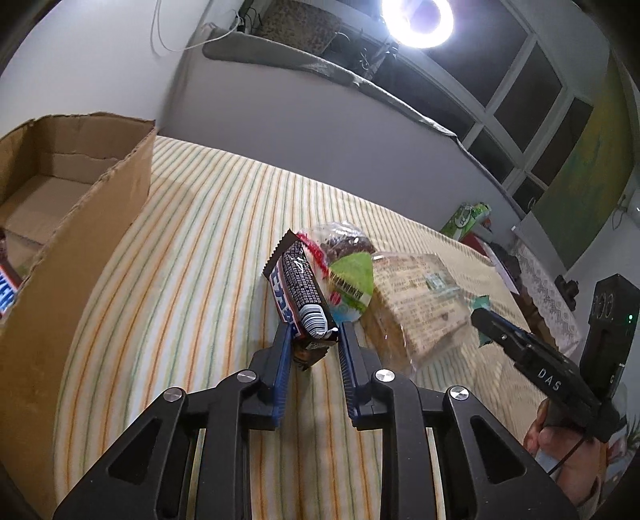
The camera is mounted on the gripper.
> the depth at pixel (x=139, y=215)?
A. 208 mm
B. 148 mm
B. 148 mm
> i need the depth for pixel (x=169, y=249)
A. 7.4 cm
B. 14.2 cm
B. 14.2 cm
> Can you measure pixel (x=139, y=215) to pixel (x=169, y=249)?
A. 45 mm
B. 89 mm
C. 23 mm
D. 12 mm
A. 45 mm
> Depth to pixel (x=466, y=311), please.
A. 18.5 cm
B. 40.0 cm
A. 18.5 cm
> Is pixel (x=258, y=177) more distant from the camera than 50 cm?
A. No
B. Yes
A. No
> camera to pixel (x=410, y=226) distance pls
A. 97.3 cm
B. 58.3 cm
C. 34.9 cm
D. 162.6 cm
C. 34.9 cm
